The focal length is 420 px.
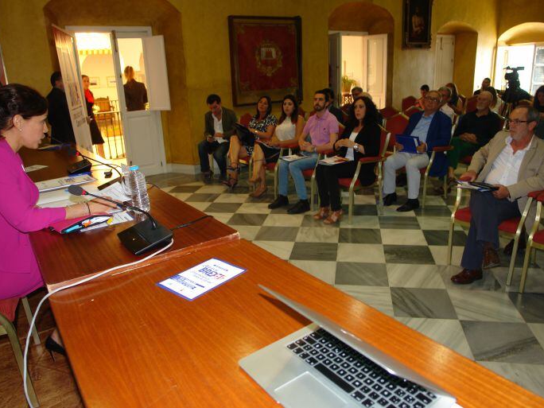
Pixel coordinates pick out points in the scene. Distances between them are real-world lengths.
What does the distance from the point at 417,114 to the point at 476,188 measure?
84.1 inches

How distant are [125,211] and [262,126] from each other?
3.41 metres

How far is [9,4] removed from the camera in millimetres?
4881

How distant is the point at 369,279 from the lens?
119 inches

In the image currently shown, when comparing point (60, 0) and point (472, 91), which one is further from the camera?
point (472, 91)

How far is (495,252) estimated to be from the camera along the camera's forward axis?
3014mm

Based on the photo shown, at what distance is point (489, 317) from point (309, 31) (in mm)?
5971

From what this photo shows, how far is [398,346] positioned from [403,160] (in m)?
3.68

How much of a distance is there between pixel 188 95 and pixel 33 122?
177 inches

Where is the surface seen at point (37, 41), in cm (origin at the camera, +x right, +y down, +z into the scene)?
(-285, -198, 510)

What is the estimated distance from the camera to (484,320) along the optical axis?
2.47 m

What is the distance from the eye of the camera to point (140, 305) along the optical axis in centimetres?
129

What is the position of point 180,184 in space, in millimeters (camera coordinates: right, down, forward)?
(-1335, -289, 6089)

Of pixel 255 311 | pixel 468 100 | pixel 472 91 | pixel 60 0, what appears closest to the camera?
pixel 255 311

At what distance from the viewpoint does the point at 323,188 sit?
167 inches

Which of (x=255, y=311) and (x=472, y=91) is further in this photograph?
(x=472, y=91)

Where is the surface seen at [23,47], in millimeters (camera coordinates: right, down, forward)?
(-2984, -1881, 5033)

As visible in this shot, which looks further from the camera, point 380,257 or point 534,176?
point 380,257

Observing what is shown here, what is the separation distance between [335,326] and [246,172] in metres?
5.74

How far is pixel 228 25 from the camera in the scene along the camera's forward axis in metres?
6.33

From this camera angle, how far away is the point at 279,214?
4.52 metres

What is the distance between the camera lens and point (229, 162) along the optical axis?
606cm

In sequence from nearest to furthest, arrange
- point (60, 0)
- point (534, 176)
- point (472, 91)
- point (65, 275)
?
point (65, 275)
point (534, 176)
point (60, 0)
point (472, 91)
